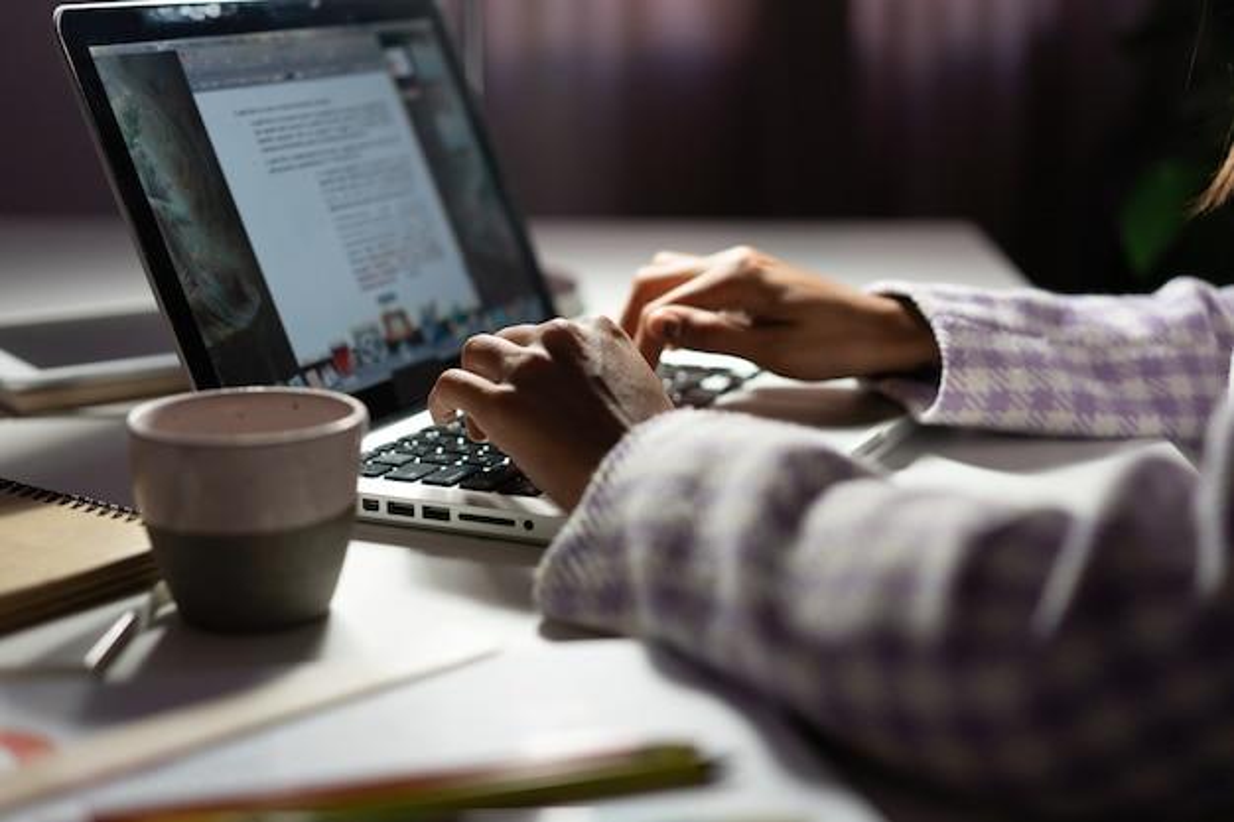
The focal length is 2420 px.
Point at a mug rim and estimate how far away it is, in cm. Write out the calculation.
Location: (247, 438)
Endpoints: (127, 422), (367, 414)
Size in the image = sqrt((367 - 127)^2 + (422 - 414)^2) = 240 px
True size: about 8.7 cm
Depth = focal length * true size / size in the image = 2420 * 8.7 / 240 = 87.7 cm
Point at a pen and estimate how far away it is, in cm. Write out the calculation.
Location: (125, 631)
Endpoints: (87, 669), (166, 584)
Size in the image = sqrt((166 - 87)^2 + (669 - 584)^2) = 116 px
True size: about 4.1 cm
Depth = focal length * true size / size in the image = 2420 * 4.1 / 116 = 85.5 cm
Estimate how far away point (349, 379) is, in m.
1.139
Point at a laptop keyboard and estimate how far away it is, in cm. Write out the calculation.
Location: (491, 464)
Endpoints: (361, 476), (744, 381)
Size in the image = sqrt((744 - 361)^2 + (476 - 381)^2) = 395 px
True size: about 16.7 cm
Depth = focal length * true size / size in the image = 2420 * 16.7 / 395 = 102.3 cm
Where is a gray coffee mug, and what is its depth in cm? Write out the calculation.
Location: (249, 499)
Endpoints: (245, 389), (253, 629)
Size in the image = sqrt((253 - 245)^2 + (629 - 389)^2) = 240 px
True size: about 8.6 cm
Depth = focal length * true size / size in the image = 2420 * 8.6 / 240 = 86.7 cm
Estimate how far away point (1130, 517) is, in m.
0.743
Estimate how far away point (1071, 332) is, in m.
1.188
